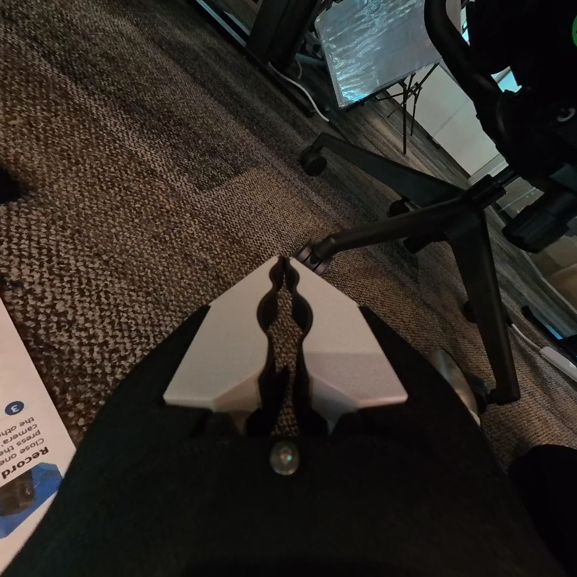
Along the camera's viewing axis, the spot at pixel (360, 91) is 1009 millimetres out.
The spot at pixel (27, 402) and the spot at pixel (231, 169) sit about 431 millimetres from each other.
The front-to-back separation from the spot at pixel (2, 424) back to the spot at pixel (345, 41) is 756 millimetres.
